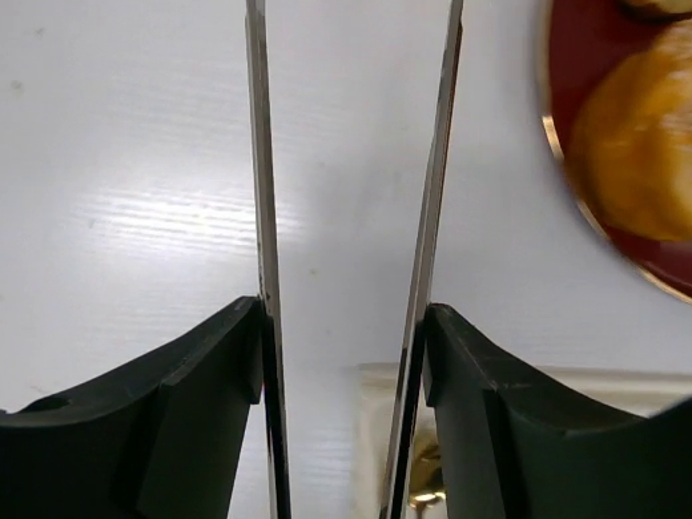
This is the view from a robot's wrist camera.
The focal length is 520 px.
ok so the point at 341,514 and the point at 513,417, which one is further away from the camera in this shot

the point at 341,514

depth of the point at 399,265 relative to the point at 684,178, how much more
I need it in cm. Round it.

8 centimeters

I'd like the distance from the camera to the point at 115,67. I need it in cm. Round it.

29 centimeters

Give me the range from the camera to the round red tray seen at 588,51. I need it in cm. Round it.

29 centimeters

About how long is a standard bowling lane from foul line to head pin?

About 18 metres (60 feet).

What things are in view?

A dark red plate with a gold rim, orange-yellow items on it, a pale tray with a shiny gold-coloured object, a white surface and two gripper fingers.

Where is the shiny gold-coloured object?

In the pale tray at the bottom.

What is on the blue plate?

The plate is dark red, not blue; something orange-yellow is on it.

